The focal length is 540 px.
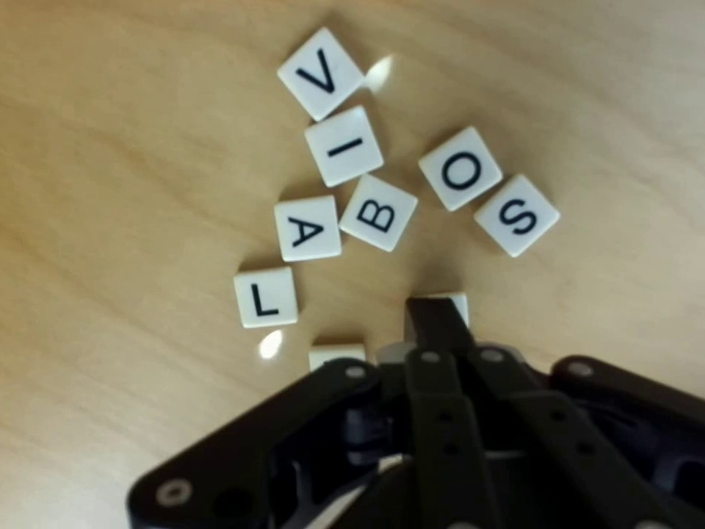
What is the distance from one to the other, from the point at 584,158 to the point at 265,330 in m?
0.113

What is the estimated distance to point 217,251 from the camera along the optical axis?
172 millimetres

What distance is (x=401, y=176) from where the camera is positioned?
0.540ft

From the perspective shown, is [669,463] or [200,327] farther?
[200,327]

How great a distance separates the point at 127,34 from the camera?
15.4cm

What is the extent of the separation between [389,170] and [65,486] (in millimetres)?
168

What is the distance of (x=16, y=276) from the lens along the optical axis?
6.91 inches

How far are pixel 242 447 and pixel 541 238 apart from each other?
0.116 meters

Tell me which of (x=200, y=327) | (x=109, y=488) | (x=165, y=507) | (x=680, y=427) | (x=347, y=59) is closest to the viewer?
(x=165, y=507)

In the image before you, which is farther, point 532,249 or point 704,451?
point 532,249

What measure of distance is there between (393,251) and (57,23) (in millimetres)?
119

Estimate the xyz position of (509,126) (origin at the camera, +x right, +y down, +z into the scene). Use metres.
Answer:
(0.046, -0.041, 0.160)

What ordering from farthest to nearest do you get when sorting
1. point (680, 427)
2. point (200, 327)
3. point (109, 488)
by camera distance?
point (109, 488), point (200, 327), point (680, 427)

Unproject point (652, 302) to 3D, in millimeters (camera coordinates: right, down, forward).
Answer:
(96, 12, 175)

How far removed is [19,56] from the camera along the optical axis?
6.12 inches

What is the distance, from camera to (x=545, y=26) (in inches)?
6.01

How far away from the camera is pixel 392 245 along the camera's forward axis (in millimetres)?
166

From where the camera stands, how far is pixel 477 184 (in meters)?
0.161

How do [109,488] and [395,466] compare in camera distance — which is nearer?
[395,466]

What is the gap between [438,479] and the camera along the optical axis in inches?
3.14

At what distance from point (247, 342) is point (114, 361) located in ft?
0.156

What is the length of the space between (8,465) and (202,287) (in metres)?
0.107

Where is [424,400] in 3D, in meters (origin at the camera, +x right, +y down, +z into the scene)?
(0.014, 0.026, 0.104)
